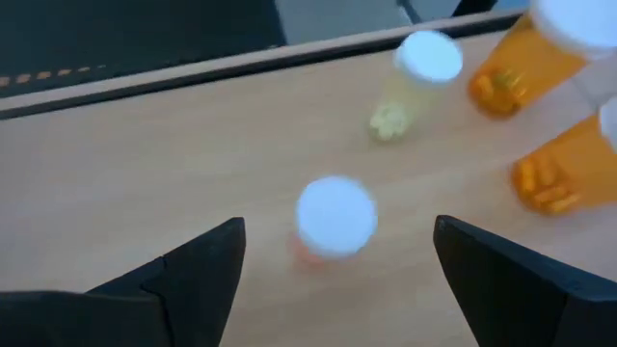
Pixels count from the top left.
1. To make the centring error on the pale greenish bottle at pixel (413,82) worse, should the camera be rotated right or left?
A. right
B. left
B.
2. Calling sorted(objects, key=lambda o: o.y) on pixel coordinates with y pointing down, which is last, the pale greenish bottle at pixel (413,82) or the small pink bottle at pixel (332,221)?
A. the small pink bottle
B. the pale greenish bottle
A.
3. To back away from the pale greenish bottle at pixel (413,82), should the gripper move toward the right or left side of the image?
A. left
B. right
A.
